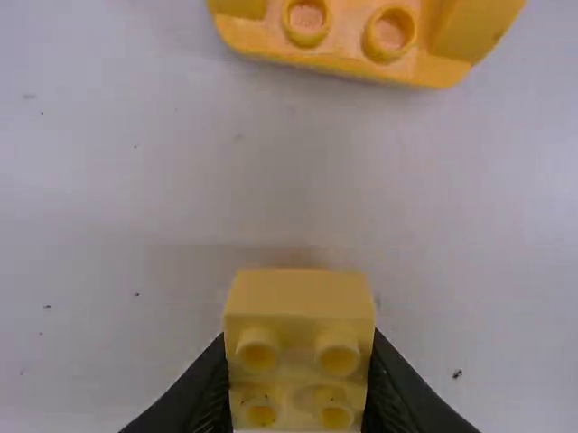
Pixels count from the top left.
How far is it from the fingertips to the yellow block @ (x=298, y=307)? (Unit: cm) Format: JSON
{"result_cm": 2.3}
